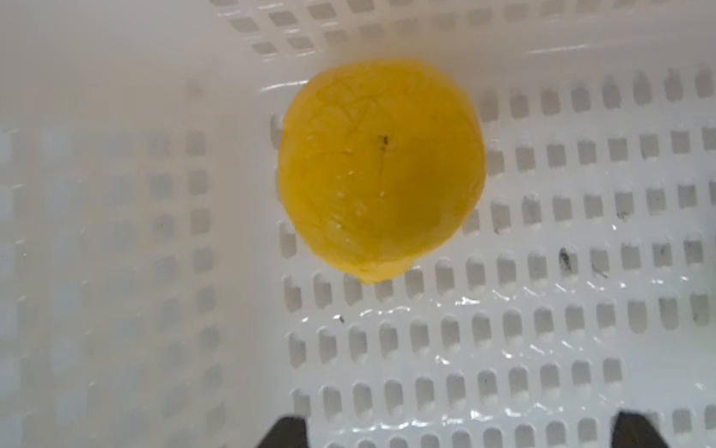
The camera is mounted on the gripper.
Q1. Say which is nearer to the lens: the surface at column 201, row 139 or the round yellow fruit seen at column 382, row 168.
A1. round yellow fruit seen at column 382, row 168

Q2. Distance from the surface at column 373, row 33 to the round yellow fruit seen at column 382, row 168 in centimeters? Number only.
A2. 5.0

Q3. distance camera the surface at column 195, row 397
(Unit: centimeters) Number only.
A3. 17.6

Q4. Are the camera and the surface at column 299, row 39 less than 10 cm apart? Write 1 for yes and 0 for no.
A4. 0

Q5. The surface at column 211, row 388 — depth in centimeters? Number only.
A5. 18.1

Q6. Estimate the distance between the camera and the surface at column 208, row 121. (Unit: centimeters) Number only.
A6. 17.6

